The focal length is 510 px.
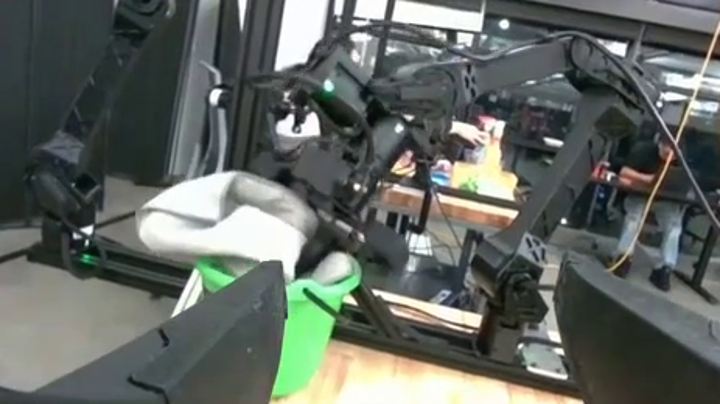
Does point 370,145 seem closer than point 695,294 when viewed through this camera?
Yes

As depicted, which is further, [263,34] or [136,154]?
[136,154]

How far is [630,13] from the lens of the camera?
3.983 m

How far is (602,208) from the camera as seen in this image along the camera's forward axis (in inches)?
170.22

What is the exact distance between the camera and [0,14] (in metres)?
2.481

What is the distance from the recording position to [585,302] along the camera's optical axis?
0.089 metres

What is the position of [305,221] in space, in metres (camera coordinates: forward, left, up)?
(0.476, 0.050, -0.018)

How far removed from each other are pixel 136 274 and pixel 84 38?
9.171ft

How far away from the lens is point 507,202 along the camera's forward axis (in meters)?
1.689

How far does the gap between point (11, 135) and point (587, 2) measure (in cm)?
414.4

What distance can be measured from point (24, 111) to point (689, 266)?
4937 millimetres

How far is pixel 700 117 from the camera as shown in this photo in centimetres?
426.0

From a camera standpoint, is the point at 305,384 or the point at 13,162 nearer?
the point at 305,384

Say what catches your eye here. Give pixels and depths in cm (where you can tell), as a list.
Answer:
- bowl [297,327]
- cloth [235,216]: 46.8 cm

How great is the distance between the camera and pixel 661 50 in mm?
4124

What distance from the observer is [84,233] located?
717mm

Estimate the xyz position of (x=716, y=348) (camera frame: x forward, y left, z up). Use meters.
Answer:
(0.063, -0.047, -0.019)

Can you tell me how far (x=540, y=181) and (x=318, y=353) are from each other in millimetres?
334
